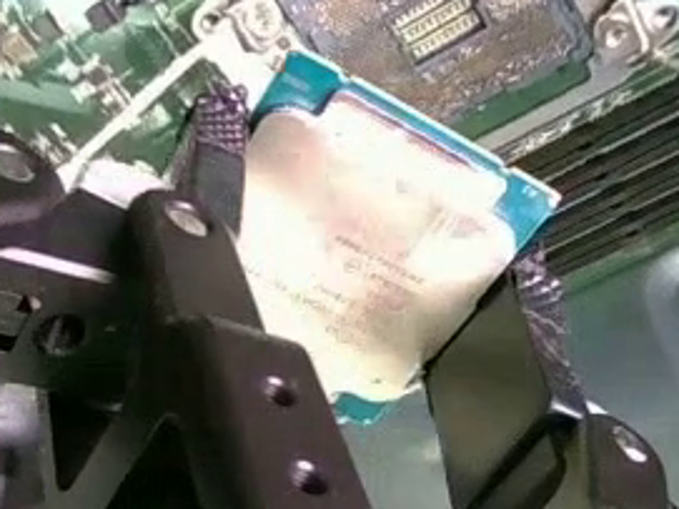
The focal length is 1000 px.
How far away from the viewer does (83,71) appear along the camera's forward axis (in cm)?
25.1

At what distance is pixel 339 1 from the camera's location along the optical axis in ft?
0.778

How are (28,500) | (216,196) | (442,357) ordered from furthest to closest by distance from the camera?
(28,500) → (442,357) → (216,196)

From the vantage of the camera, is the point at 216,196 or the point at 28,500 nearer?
the point at 216,196

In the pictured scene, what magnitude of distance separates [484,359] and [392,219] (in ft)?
0.081

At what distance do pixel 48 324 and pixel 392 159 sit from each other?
57 millimetres

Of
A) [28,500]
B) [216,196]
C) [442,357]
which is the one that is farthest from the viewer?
[28,500]

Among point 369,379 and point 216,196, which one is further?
point 369,379

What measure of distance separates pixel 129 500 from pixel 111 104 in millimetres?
181

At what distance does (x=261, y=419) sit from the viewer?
8.0 cm

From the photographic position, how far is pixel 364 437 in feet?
0.948

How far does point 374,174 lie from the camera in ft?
0.462

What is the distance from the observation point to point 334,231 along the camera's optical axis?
0.476 feet

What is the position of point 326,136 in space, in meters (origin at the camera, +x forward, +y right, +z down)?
(0.139, -0.002, -0.016)

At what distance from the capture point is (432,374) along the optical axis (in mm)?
156

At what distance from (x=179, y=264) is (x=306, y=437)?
28 mm

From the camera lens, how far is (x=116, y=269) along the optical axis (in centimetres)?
10.8

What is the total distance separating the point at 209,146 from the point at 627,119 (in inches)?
6.13

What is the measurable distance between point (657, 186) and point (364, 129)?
0.498 feet

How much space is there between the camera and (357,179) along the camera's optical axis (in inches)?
5.56

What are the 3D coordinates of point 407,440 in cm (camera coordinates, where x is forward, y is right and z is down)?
(28.3, 1.9, 5.3)

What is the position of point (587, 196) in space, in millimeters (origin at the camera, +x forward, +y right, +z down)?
(270, 66, -15)
